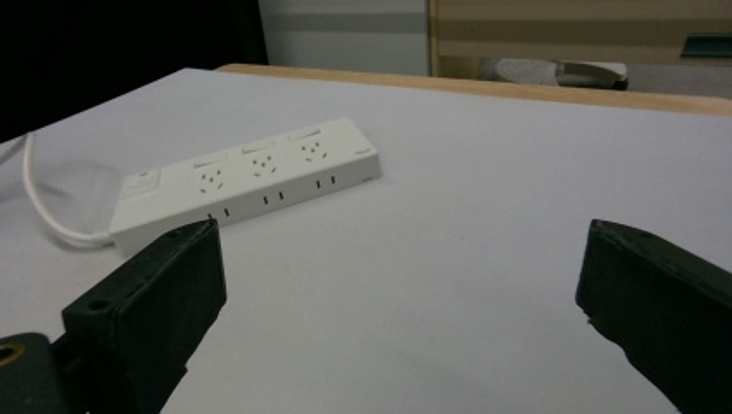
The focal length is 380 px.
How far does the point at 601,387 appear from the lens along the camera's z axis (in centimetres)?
16.6

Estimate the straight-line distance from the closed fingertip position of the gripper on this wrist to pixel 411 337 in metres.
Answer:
0.108

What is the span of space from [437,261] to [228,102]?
1.351 feet

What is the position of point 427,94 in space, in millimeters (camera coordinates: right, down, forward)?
(75, -136, 454)

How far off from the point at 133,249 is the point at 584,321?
0.301m

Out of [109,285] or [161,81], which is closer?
[109,285]

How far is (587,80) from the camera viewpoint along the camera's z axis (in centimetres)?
180.2

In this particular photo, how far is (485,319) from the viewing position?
0.201 m

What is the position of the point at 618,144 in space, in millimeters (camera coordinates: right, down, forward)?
(217, -54, 319)

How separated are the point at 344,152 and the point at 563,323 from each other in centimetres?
20.2

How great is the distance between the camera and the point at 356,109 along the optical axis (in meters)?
0.444

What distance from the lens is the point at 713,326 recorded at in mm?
61

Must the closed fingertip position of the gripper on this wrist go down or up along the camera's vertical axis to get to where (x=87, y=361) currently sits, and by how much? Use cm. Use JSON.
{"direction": "down", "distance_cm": 1.8}

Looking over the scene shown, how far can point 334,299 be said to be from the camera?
0.225m

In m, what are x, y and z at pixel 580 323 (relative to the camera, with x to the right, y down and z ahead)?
(0.111, 0.060, 0.192)

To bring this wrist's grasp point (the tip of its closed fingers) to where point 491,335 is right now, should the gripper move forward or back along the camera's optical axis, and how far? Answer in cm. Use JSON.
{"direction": "forward", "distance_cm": 8.1}

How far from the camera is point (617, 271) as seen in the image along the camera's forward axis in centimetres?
7.9

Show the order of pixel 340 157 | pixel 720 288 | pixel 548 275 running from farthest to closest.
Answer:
pixel 340 157 > pixel 548 275 > pixel 720 288

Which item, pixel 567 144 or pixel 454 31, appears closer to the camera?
pixel 567 144

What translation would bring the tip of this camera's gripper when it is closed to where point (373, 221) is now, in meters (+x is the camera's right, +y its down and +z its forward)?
(-0.003, 0.005, 0.166)

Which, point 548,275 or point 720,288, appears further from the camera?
point 548,275

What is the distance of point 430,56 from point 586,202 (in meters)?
1.387

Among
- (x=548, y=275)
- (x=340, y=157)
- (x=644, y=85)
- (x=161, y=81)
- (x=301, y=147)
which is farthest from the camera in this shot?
(x=644, y=85)

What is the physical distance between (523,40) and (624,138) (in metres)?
1.185

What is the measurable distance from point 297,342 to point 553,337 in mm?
133

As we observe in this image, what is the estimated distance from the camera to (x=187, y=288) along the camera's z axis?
7.5 cm

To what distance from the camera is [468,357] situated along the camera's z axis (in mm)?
185
